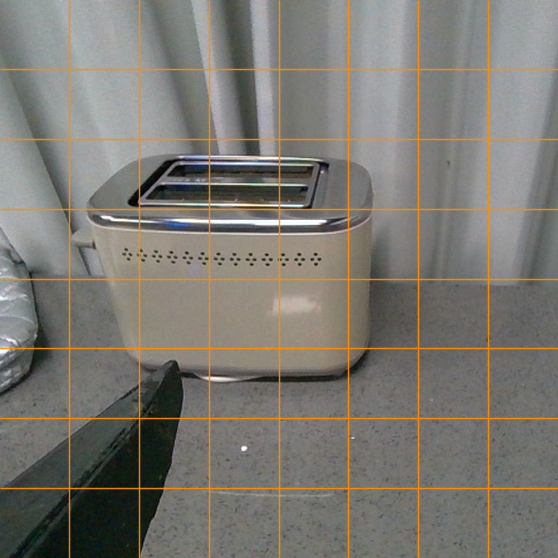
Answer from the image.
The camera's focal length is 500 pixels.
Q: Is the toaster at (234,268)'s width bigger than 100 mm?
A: yes
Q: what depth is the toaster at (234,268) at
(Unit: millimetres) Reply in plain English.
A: The toaster at (234,268) sits about 421 mm away.
